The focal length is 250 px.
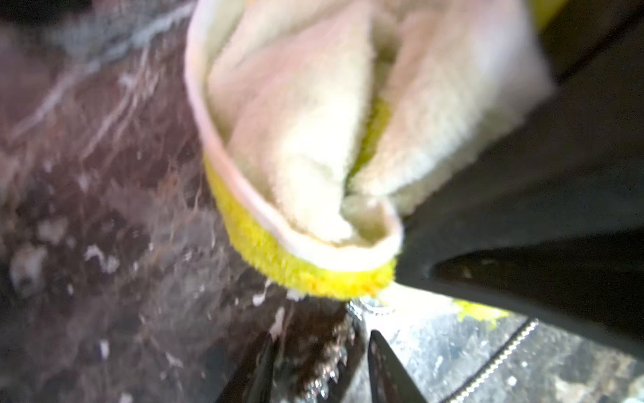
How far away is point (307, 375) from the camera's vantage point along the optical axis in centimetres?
9.9

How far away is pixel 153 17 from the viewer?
0.098 meters

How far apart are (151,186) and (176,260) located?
28 millimetres

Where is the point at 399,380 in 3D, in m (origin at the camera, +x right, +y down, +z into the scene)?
(0.021, 0.046, 0.069)

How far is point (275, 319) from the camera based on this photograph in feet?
0.323

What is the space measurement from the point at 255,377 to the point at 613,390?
155mm

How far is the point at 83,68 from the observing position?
95 mm

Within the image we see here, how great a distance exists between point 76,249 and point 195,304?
0.159 feet

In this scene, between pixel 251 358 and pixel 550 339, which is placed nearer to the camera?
pixel 251 358

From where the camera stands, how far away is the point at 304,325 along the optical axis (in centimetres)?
9.9

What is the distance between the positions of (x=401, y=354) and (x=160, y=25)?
0.158 meters

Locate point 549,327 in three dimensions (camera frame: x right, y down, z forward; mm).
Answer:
(99, 51, 109)

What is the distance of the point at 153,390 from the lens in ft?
0.306

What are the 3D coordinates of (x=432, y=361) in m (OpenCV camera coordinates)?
(0.046, 0.062, 0.104)

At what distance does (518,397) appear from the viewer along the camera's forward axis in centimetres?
10.6

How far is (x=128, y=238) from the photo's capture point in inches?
3.72

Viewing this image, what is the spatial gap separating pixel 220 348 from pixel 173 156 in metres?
0.072

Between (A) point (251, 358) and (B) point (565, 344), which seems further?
(B) point (565, 344)

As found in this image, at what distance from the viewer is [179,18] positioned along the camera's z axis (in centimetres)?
9.9

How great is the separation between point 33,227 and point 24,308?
2.8 centimetres
